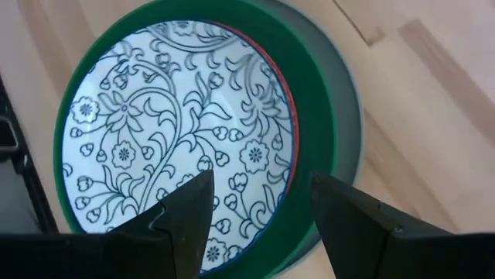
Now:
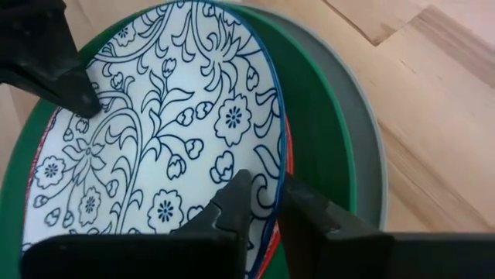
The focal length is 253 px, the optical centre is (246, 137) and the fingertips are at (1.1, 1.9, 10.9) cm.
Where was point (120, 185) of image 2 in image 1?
[155, 154]
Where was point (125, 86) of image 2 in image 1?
[170, 70]
